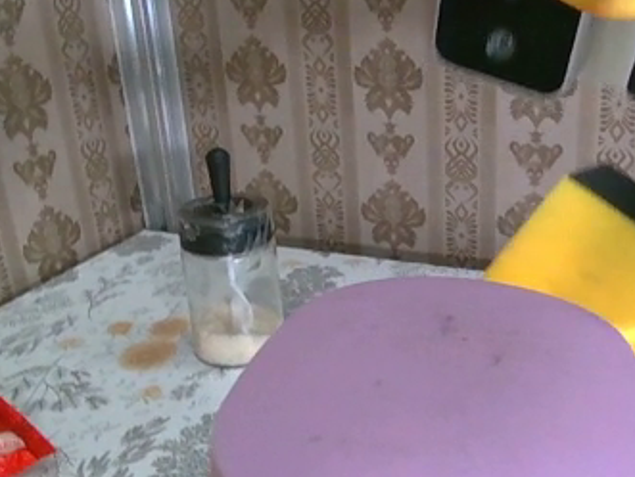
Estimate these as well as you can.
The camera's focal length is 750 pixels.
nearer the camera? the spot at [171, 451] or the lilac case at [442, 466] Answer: The lilac case at [442, 466].
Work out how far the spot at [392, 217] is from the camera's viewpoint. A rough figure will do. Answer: 74 cm.
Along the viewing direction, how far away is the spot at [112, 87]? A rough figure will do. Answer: 78 cm.
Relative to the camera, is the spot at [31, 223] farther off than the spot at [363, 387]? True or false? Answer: True.
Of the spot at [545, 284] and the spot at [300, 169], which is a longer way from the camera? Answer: The spot at [300, 169].
